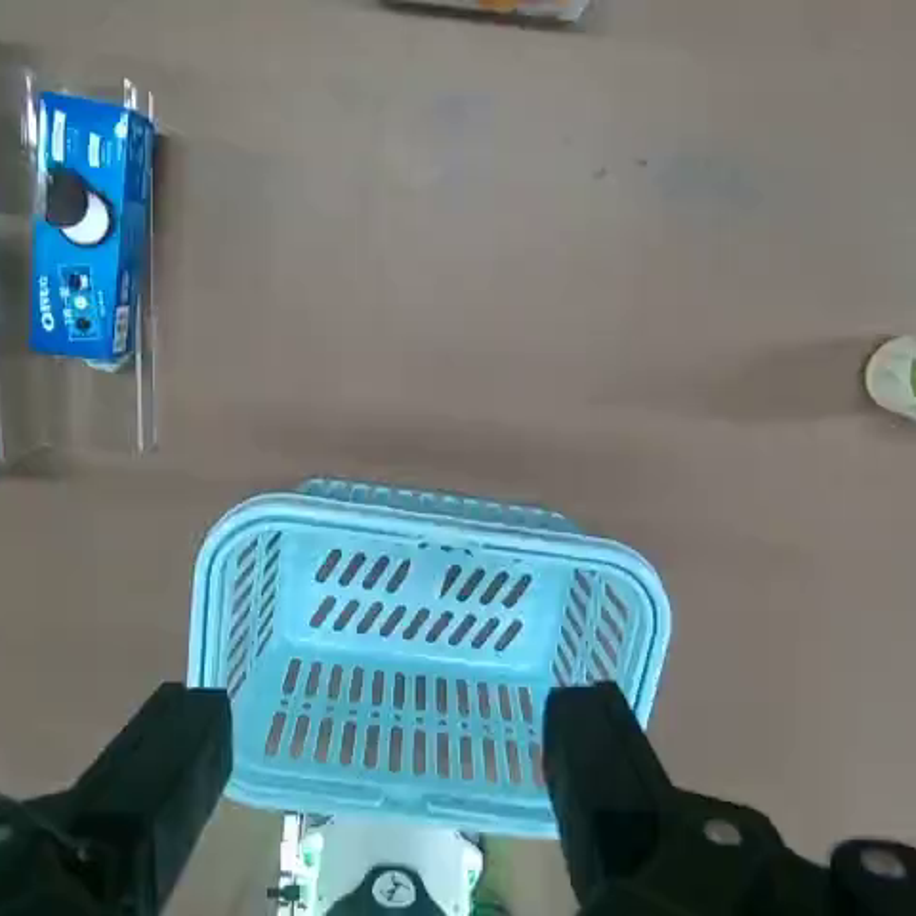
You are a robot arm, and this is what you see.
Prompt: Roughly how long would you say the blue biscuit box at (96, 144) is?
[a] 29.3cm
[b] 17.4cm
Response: b

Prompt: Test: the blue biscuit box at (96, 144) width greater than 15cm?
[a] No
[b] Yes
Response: a

